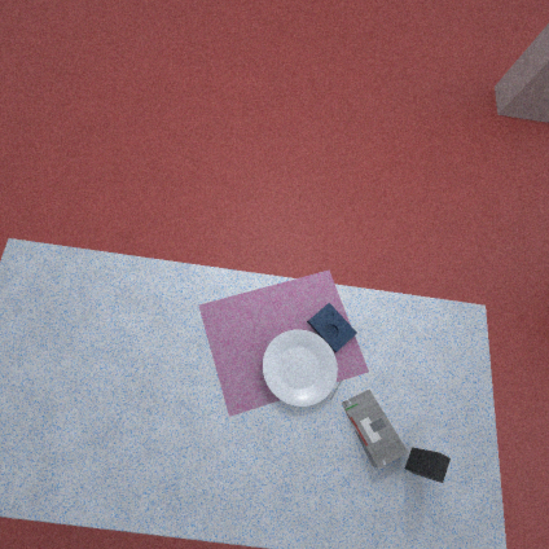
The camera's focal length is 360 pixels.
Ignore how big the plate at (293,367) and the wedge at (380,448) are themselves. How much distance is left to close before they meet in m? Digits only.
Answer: 0.040
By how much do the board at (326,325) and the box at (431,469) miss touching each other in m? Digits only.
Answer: 0.250
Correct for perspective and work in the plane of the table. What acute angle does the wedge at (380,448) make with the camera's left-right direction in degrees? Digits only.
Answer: 65
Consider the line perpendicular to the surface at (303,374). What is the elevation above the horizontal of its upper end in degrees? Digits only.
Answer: 90
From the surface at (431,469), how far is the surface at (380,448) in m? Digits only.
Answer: 0.100
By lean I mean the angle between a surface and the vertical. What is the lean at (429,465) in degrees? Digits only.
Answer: 1
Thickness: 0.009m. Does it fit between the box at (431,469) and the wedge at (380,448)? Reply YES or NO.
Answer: YES
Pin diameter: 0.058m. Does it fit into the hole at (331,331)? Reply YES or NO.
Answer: NO
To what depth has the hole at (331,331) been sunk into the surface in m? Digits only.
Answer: 0.008
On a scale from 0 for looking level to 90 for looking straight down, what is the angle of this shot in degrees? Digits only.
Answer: 67
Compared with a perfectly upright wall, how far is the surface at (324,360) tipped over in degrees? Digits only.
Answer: 66
